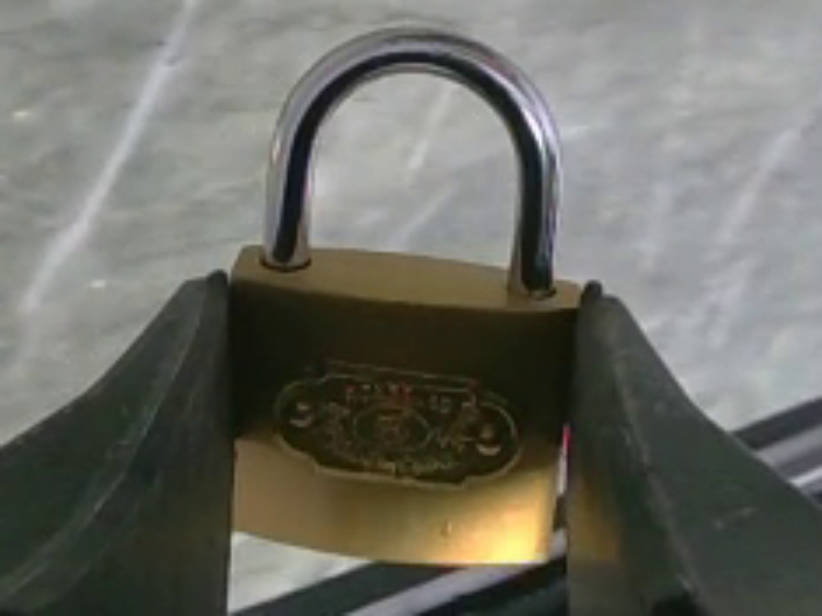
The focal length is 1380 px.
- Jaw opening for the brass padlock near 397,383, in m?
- around 0.035 m
